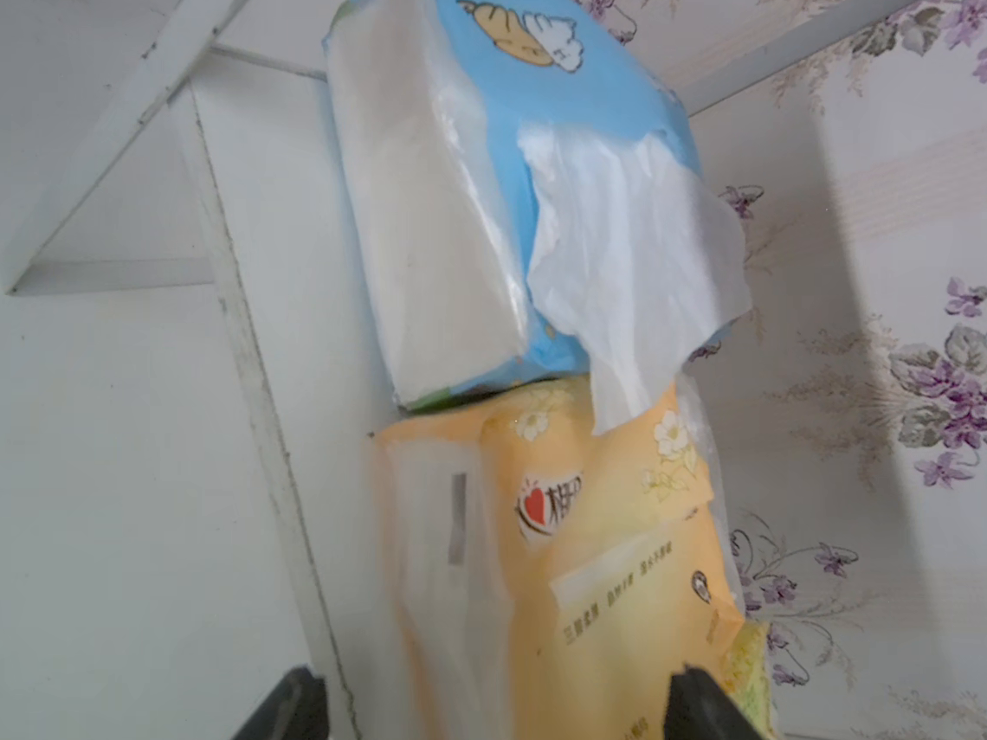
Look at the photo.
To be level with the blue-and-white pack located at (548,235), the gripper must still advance seven centimetres.
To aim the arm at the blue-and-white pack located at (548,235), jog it one centimetre right and five centimetres up.
